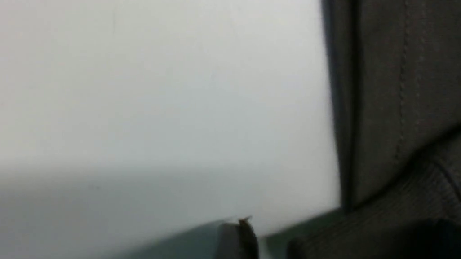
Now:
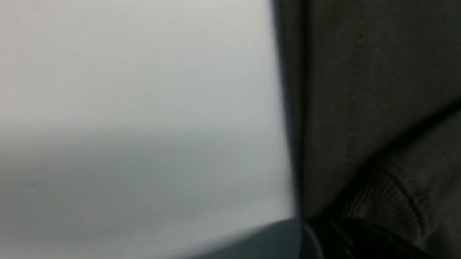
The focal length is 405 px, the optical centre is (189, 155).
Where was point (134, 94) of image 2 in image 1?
[196, 111]
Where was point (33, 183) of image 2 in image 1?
[97, 189]
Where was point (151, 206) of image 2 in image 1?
[203, 220]
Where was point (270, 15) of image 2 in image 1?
[326, 45]
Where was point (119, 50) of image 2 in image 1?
[187, 70]
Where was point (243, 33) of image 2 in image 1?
[301, 60]
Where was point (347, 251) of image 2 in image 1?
on the gripper
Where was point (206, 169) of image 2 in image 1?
[258, 187]
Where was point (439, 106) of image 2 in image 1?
out of view
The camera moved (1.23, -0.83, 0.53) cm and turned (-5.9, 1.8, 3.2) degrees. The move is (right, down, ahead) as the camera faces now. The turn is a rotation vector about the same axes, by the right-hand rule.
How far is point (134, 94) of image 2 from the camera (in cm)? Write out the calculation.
Same point in image 1: (196, 111)
Lens distortion: small
Corrected for the turn = (196, 111) rotated by (5.9, -1.8, -3.2) degrees = (180, 68)
Disparity in x = 180 - 134 = 46 px
Pixels from centre = 180 - 189 = -9 px
Depth = (focal length × move right - pixels from centre × move ahead) / disparity = (405 × 1.23 - (-9) × 0.53) / 46 = (498.15 - (-4.77)) / 46 = 502.92 / 46 = 10.9 cm
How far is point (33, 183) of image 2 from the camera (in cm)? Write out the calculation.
Same point in image 1: (97, 189)
Lens distortion: small
Corrected for the turn = (97, 189) rotated by (5.9, -1.8, -3.2) degrees = (85, 153)
Disparity in x = 85 - 33 = 52 px
Pixels from centre = 85 - 189 = -104 px
Depth = (focal length × move right - pixels from centre × move ahead) / disparity = (405 × 1.23 - (-104) × 0.53) / 52 = (498.15 - (-55.12)) / 52 = 553.27 / 52 = 10.6 cm
